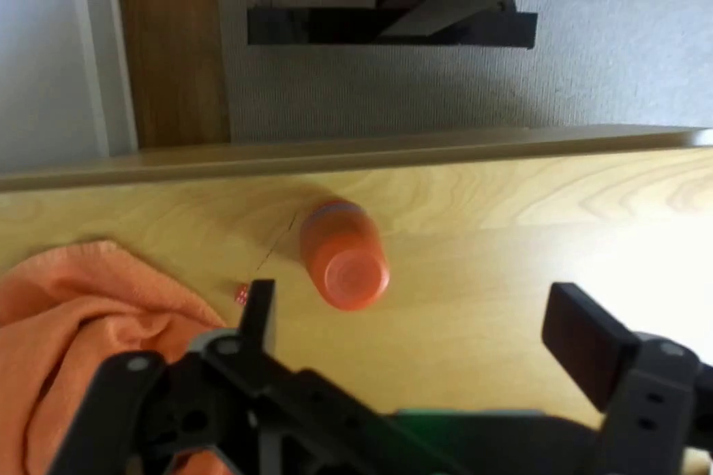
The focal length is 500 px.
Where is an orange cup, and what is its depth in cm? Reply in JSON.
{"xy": [340, 242], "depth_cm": 39.0}
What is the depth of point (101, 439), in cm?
8.6
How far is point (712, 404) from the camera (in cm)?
11.1
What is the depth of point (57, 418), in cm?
41.4
